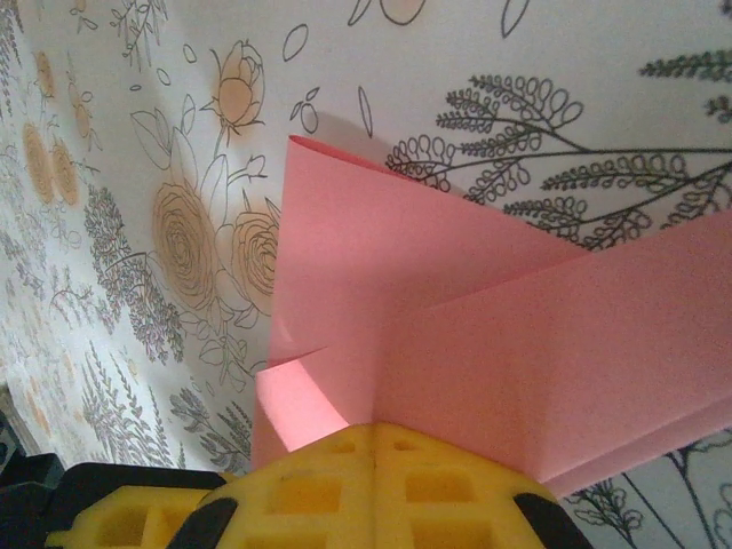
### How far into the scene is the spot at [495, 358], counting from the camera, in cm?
6.9 centimetres.

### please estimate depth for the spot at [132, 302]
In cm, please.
17.7 centimetres.

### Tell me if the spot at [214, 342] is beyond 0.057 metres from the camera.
Yes.

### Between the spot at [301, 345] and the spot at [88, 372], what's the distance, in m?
0.214 metres.

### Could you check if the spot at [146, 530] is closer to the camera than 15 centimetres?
Yes.

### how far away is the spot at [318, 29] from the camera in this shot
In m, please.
0.079 metres.

